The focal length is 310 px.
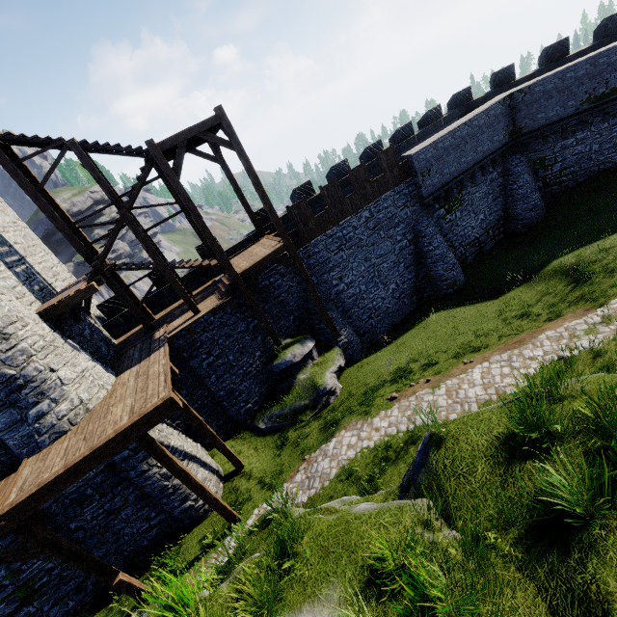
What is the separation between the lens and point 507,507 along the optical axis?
169 inches

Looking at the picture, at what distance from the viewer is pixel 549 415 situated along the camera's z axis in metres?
4.82

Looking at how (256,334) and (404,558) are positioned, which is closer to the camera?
(404,558)

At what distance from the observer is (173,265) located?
1477 cm

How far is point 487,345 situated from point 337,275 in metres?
8.27

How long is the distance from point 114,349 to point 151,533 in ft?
26.8

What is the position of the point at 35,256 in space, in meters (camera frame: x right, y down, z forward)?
(-12.94, -2.44, 14.60)

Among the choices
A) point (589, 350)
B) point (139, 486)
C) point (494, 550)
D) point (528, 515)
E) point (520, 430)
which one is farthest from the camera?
point (139, 486)

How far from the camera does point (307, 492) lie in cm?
1116

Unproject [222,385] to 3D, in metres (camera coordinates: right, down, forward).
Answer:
(-4.12, 3.66, 14.73)

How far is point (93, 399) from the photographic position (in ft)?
35.3

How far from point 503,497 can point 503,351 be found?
376 inches

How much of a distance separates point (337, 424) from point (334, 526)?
26.9 ft

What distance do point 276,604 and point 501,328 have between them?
13788 mm

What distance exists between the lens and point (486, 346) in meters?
13.9

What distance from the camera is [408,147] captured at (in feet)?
70.8

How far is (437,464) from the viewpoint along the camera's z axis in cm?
542

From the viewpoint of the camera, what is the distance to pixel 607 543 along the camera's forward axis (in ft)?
11.9

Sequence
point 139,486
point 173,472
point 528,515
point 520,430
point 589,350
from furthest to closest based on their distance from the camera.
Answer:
point 139,486
point 589,350
point 173,472
point 520,430
point 528,515

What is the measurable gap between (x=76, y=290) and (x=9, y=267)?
381cm

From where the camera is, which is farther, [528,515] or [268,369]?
[268,369]

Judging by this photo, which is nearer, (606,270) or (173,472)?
(173,472)

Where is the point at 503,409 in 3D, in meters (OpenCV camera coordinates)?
(3.73, 1.92, 5.89)
